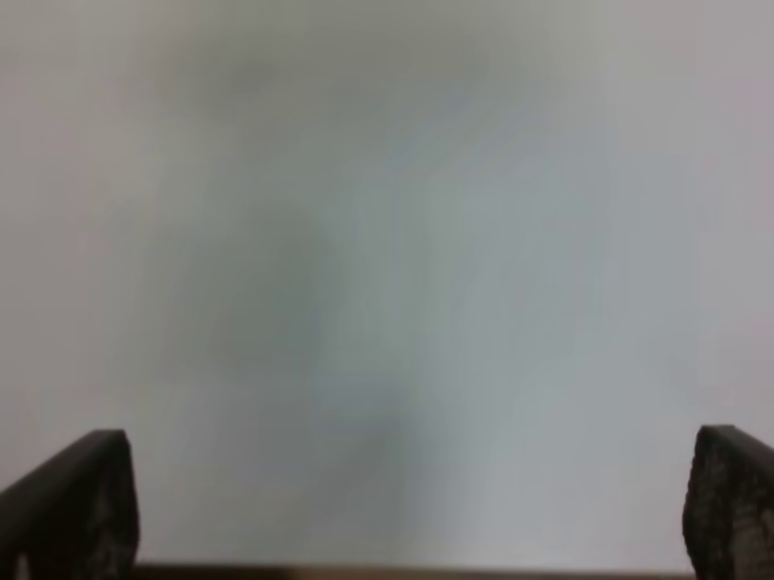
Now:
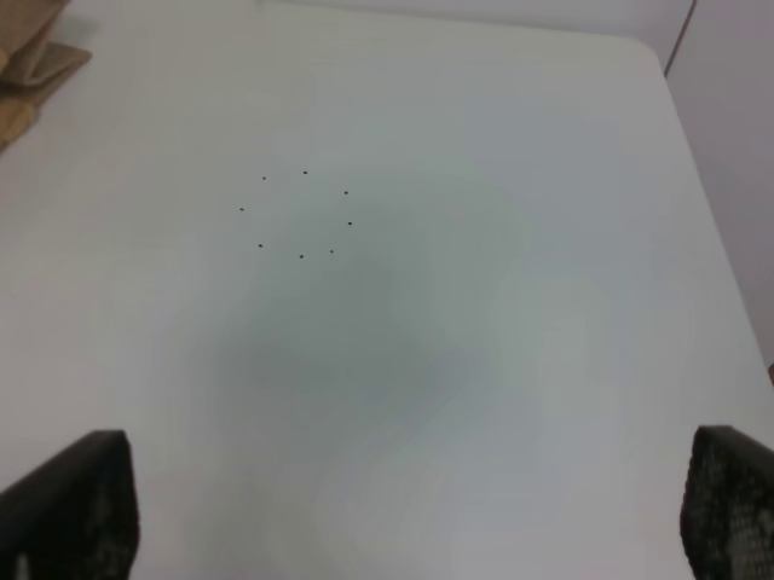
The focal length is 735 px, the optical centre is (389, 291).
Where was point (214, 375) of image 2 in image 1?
[177, 151]
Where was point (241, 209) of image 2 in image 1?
out of view
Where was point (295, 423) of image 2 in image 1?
[280, 211]
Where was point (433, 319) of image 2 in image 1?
[447, 65]
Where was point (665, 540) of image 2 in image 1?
[711, 336]
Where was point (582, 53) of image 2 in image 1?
out of view
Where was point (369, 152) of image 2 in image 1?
out of view
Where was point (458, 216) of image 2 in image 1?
out of view
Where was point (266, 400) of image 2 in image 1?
[243, 183]
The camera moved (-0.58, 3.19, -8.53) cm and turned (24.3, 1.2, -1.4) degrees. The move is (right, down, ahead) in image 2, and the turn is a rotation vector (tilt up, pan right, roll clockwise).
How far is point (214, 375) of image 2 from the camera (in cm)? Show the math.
Match in image 1: (177, 151)
Lens distortion: small
With the camera's turn undone = (177, 151) rotated by (-24.3, -1.2, 1.4) degrees = (158, 462)
Parallax in y = 462 - 375 = 87 px
Pixels from centre = 462 - 291 = 171 px
Depth = (focal length * move down - pixels from centre * move ahead) / parallax = (735 * 3.19 - 171 * (-8.53)) / 87 = (2344.65 - (-1458.63)) / 87 = 3803.28 / 87 = 43.7 cm
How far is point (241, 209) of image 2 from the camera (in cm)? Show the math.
Match in image 1: out of view, so can't triangulate
Depth: about 52.2 cm
